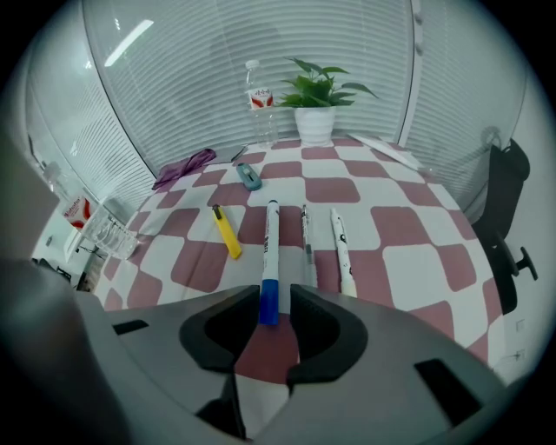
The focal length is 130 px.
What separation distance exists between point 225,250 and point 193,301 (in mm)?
95

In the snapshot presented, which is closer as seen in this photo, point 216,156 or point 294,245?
point 294,245

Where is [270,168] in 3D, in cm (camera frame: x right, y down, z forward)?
(-1.4, -11.4, 27.0)

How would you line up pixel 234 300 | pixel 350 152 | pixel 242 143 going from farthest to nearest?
pixel 242 143 > pixel 350 152 > pixel 234 300

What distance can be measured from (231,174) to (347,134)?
36.5cm

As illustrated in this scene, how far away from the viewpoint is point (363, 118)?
12.78 inches

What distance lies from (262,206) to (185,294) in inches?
6.26

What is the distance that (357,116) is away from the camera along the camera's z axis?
32.3cm

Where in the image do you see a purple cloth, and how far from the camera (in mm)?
[184,168], 336 mm

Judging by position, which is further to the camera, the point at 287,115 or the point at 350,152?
the point at 287,115

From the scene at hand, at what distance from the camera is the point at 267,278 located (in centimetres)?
11.6

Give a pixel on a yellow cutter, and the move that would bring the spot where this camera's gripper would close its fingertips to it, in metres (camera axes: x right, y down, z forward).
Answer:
(228, 232), offset (-0.057, -0.038, 0.060)

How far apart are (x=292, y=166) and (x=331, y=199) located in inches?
4.80

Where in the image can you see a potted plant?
[317, 100]

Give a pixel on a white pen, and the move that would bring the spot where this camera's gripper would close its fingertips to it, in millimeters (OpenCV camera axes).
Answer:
(340, 248), offset (74, -24, 22)

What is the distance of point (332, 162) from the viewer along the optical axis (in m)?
0.25

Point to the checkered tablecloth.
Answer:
(408,253)

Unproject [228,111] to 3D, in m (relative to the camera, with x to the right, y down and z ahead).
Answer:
(-0.162, -0.361, 0.344)

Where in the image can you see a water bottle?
[258,103]

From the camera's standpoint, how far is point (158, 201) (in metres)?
0.28

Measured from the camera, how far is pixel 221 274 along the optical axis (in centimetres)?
14.0

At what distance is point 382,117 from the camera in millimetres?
304

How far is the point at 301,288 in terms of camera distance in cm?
9.3
